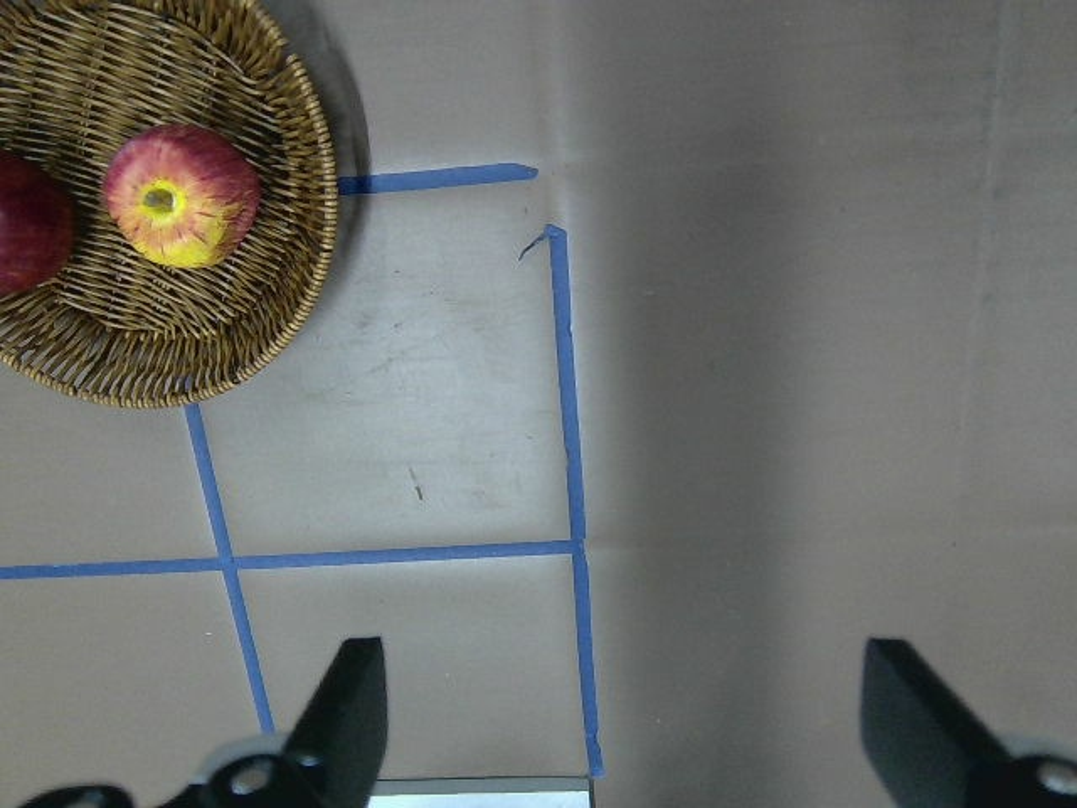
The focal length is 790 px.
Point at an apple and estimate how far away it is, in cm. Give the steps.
Location: (180, 186)
Edge pixels: (131, 244), (231, 144)
Apparent size = √((231 - 131)² + (244 - 144)²) = 141 px
Physical size ≈ 7.0 cm
Distance = focal length · physical size / apparent size = 790 · 7.0 / 141 = 39.2 cm
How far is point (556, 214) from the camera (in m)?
0.445
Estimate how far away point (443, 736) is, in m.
0.571
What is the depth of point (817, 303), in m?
0.456
